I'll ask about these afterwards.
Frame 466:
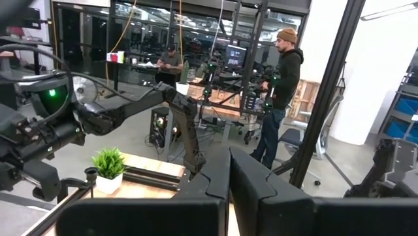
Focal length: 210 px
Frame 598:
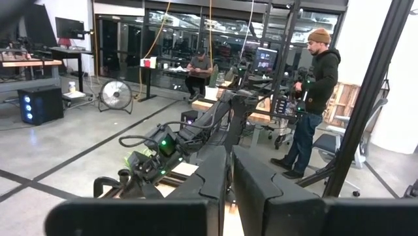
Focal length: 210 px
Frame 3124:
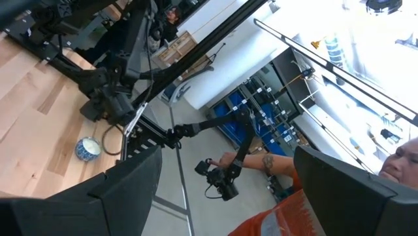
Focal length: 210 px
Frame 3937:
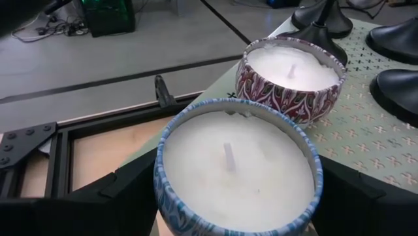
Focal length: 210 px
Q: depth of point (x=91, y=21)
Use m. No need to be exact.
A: approx. 2.3 m
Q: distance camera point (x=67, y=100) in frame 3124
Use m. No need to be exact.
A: approx. 0.6 m
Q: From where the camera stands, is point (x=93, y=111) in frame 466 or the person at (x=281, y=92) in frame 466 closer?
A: point (x=93, y=111) in frame 466
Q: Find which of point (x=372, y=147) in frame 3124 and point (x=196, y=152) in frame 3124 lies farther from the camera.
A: point (x=372, y=147) in frame 3124
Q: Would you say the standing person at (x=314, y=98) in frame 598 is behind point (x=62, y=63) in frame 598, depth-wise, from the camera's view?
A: no
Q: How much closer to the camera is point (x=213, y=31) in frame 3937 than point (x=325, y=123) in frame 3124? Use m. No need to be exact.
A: 1.8 m
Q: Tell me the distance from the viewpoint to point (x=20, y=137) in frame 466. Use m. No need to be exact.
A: approx. 0.3 m
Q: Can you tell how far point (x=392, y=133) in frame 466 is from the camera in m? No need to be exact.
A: approx. 3.6 m
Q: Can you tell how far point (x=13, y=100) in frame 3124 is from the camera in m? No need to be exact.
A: approx. 0.5 m
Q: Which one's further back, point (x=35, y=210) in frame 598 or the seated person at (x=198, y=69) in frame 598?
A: the seated person at (x=198, y=69) in frame 598
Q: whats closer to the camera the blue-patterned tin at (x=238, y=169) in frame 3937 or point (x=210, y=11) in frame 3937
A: the blue-patterned tin at (x=238, y=169) in frame 3937
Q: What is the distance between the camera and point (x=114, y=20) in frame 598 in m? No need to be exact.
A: approx. 4.6 m
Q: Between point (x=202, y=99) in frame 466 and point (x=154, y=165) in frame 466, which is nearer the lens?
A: point (x=154, y=165) in frame 466
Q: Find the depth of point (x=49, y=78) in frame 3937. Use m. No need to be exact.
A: approx. 1.8 m
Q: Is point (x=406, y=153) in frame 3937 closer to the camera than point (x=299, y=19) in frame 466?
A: yes
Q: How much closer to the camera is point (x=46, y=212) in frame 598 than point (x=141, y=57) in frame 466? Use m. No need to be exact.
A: 2.4 m
